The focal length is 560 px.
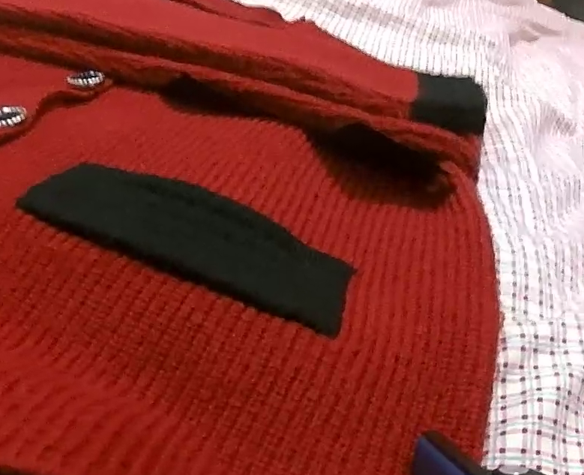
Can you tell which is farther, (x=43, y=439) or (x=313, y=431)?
(x=313, y=431)

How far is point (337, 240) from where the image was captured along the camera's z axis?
0.221m

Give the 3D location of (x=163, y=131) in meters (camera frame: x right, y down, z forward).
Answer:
(-0.061, -0.052, 0.260)

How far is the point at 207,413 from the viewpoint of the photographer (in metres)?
0.139

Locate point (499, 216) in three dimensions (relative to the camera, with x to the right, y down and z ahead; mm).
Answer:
(110, -13, 281)

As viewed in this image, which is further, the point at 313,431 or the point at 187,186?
the point at 187,186

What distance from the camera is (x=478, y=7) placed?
88.5 centimetres

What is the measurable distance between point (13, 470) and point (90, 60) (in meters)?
0.269

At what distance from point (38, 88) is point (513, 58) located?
0.555 meters

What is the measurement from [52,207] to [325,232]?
105 millimetres

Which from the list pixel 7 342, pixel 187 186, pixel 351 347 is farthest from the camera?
pixel 187 186

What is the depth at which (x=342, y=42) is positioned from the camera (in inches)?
17.94

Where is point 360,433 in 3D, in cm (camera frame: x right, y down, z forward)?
(1.9, 5.3, 14.5)

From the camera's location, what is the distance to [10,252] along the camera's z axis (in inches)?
6.43

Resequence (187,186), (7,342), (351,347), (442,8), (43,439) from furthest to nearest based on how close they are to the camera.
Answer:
1. (442,8)
2. (187,186)
3. (351,347)
4. (7,342)
5. (43,439)

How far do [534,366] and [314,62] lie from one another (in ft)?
0.681

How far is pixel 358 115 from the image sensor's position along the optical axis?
11.43 inches

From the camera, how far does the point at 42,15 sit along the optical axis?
0.996 ft

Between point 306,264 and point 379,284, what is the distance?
0.093 ft

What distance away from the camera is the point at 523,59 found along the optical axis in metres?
0.632

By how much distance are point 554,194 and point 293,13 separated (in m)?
0.309

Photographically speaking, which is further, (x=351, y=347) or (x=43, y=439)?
(x=351, y=347)

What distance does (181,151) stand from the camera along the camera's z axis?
245 mm
